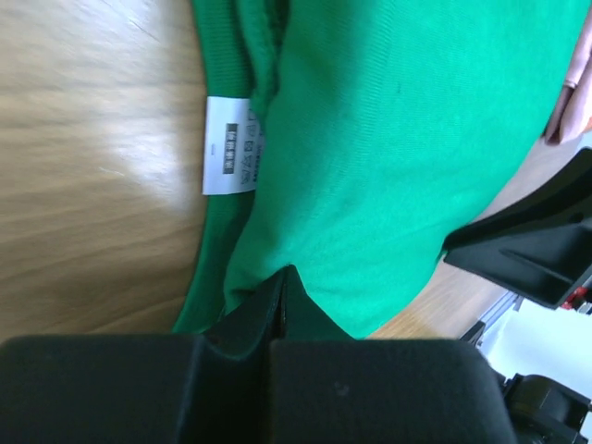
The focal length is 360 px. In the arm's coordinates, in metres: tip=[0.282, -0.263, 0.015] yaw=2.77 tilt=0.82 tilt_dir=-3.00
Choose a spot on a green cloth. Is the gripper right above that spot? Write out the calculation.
Green cloth: pixel (401, 108)
Where the gripper would land: (272, 258)
Gap right in the picture ≈ 0.038 m
Gap up in the picture ≈ 0.061 m
Picture right, in the arm's axes = (cos(yaw), sin(yaw)) = (cos(2.77), sin(2.77)) = (-0.932, 0.363)
Picture up, in the arm's axes = (-sin(yaw), cos(yaw)) = (-0.363, -0.932)
Move = gap right × picture right + gap up × picture up = 0.038 × (-0.932, 0.363) + 0.061 × (-0.363, -0.932) = (-0.058, -0.043) m
Target = tip + move = (0.282, -0.263) + (-0.058, -0.043) = (0.224, -0.306) m
Distance to move = √((-0.058)² + (-0.043)²) = 0.072 m
Lined up (within 0.02 m)? 0.072 ≥ 0.02, so no
